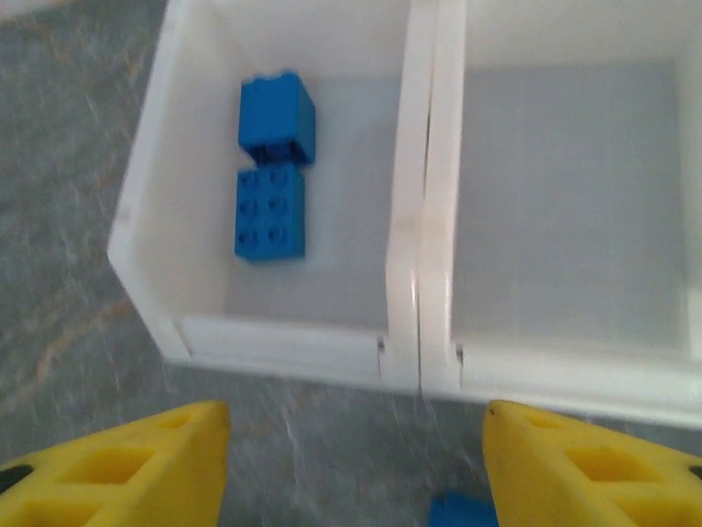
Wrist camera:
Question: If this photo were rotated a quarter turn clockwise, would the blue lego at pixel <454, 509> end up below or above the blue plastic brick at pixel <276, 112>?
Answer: below

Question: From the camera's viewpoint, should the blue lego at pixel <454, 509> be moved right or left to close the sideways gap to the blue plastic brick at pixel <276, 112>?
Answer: left

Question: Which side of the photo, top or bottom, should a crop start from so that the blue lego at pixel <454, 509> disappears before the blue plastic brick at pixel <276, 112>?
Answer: bottom

